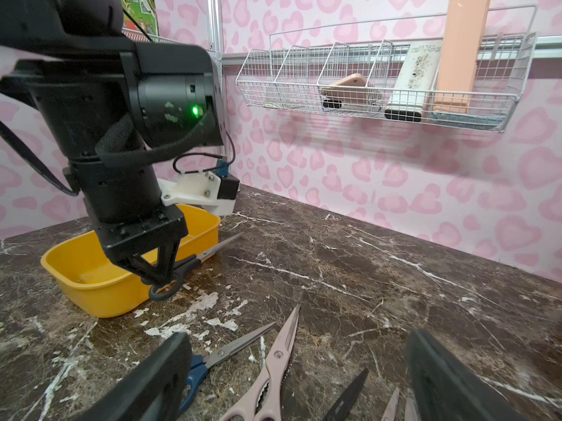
Q: The surface at [274, 136] — depth? Answer in a sentence.
A: I'd estimate 0.791 metres.
Q: I need to know: is the storage box at [100, 288] nearer the camera than the surface at [288, 206] is?
A: yes
Q: Could you check if the surface at [440, 92] is closer to the camera than 0.2 metres?
A: no
Q: I need to know which is nearer the camera, the surface at [78, 155] or the surface at [157, 329]. Answer in a sentence.
A: The surface at [78, 155] is closest.
Q: I need to know if the surface at [69, 204] is closer than 0.89 metres to the camera.
A: yes
Q: What's the distance from my viewpoint to the surface at [442, 27]? Answer in a sentence.
A: It's roughly 0.448 metres from the lens.
